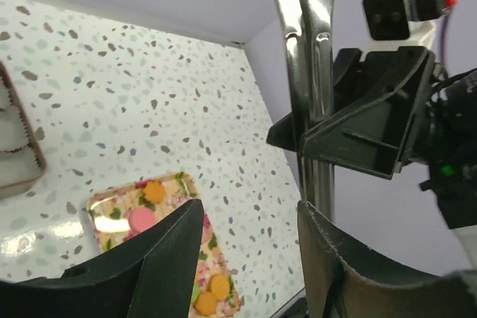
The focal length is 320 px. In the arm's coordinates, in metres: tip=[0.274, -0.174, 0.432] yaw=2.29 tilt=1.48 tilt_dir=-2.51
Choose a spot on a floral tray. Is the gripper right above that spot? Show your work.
Floral tray: pixel (109, 207)
Where the gripper would land: (17, 307)
Offset right in the picture ≈ 0.070 m
Offset up in the picture ≈ 0.156 m
Picture right, in the arm's axes = (cos(yaw), sin(yaw)) = (cos(2.29), sin(2.29)) = (-0.659, 0.752)
Picture up, in the arm's axes = (-sin(yaw), cos(yaw)) = (-0.752, -0.659)
Move = offset right × picture right + offset up × picture up = 0.070 × (-0.659, 0.752) + 0.156 × (-0.752, -0.659) = (-0.163, -0.050) m
Goal = tip + move = (0.274, -0.174) + (-0.163, -0.050) = (0.111, -0.224) m
Distance to move = √((-0.163)² + (-0.050)²) = 0.170 m
Lined up (within 0.02 m)? 0.170 ≥ 0.02, so no
